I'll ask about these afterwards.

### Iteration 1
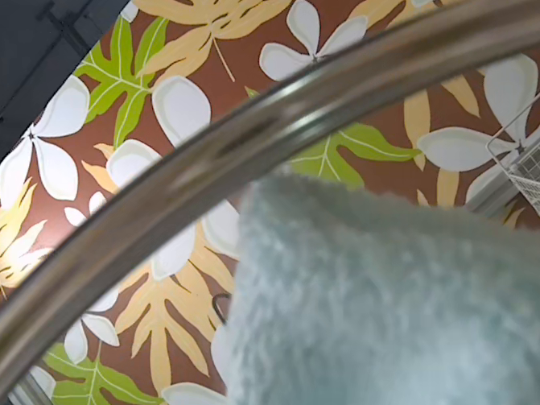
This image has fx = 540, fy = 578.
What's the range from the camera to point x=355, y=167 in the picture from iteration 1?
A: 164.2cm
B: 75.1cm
B: 75.1cm

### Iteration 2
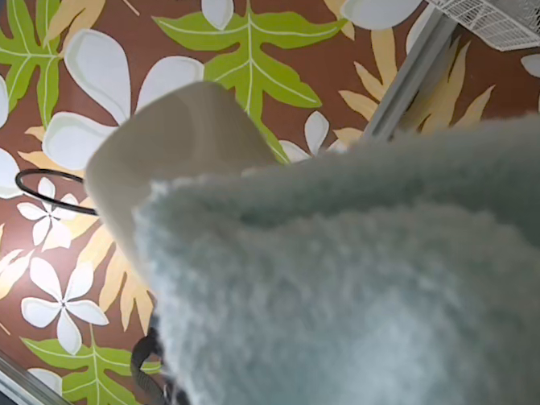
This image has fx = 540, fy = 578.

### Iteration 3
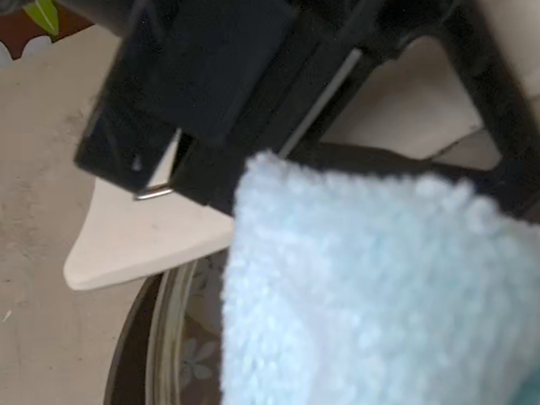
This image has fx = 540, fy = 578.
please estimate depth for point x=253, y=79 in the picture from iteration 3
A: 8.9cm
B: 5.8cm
A: 8.9cm

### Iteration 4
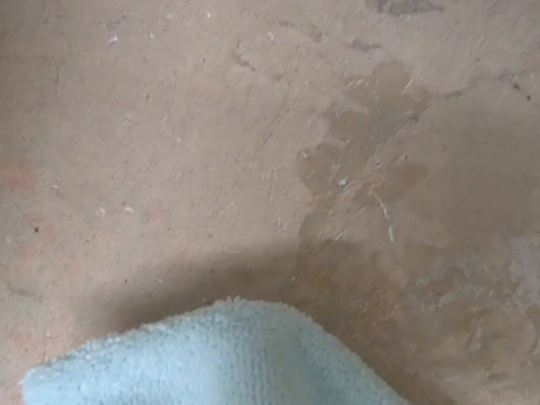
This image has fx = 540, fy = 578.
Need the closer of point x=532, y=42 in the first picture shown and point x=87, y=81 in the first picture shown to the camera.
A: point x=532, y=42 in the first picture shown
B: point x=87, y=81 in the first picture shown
A: point x=532, y=42 in the first picture shown
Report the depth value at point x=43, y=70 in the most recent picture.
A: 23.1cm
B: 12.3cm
A: 23.1cm
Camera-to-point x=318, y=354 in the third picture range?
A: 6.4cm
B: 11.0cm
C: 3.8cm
A: 6.4cm
